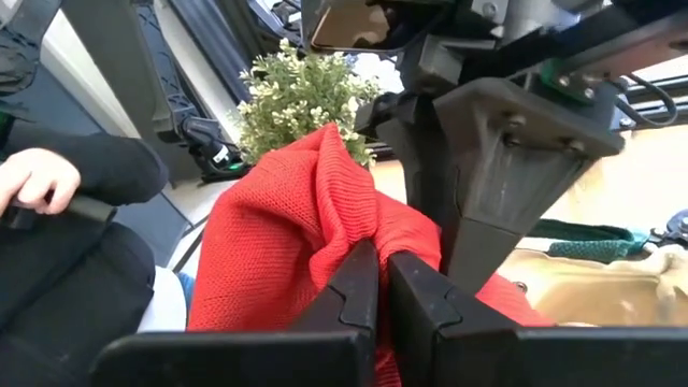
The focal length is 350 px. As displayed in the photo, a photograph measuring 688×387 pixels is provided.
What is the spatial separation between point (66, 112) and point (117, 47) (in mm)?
568

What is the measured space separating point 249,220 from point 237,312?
2.7cm

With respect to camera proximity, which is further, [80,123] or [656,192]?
[80,123]

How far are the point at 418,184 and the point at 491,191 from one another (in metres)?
0.03

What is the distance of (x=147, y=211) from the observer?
6.420 feet

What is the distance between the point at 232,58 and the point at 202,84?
30.5 centimetres

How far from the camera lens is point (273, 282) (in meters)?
0.10

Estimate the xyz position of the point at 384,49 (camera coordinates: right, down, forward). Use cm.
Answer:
(1.3, -5.8, 14.0)

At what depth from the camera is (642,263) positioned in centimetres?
15.1

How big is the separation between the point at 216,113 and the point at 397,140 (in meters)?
2.83

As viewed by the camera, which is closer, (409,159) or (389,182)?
(409,159)

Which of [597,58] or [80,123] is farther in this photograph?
[80,123]

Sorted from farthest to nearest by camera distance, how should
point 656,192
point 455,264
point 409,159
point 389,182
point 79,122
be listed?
point 79,122
point 389,182
point 656,192
point 409,159
point 455,264

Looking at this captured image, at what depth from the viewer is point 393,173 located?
0.50 metres

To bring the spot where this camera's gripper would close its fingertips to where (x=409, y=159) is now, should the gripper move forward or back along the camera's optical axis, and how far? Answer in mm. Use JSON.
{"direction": "forward", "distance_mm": 40}

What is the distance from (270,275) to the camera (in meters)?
0.10

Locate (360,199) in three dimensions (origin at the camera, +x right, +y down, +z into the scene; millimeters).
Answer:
(3, 2, 103)

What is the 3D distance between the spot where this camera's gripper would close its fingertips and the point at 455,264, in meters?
0.03

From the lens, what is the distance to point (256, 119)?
1.211 ft

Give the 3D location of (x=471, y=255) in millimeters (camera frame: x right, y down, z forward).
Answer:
(41, 21, 120)

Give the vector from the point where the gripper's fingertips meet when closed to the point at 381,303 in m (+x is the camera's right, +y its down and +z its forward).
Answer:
(-0.003, 0.009, -0.020)

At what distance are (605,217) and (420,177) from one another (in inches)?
11.15

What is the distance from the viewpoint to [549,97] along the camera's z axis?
0.11 meters

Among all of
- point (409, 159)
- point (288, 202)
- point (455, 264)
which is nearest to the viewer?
point (288, 202)

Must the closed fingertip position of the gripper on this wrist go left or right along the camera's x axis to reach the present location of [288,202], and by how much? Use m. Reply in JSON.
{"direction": "left", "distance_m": 0.028}

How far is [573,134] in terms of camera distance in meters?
0.11

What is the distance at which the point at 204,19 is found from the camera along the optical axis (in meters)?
2.27
